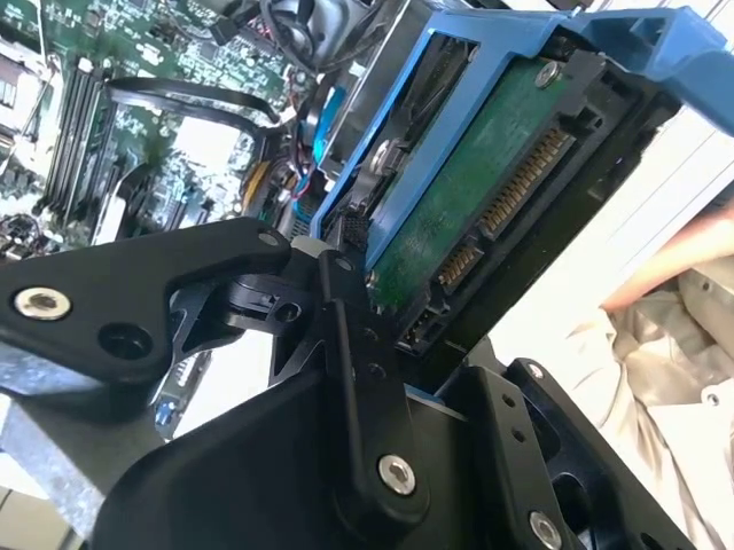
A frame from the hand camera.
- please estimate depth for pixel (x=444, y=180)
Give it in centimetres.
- 11.9 centimetres
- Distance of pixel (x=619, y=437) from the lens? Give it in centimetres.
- 54.1 centimetres
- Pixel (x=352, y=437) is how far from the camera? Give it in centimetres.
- 6.6 centimetres
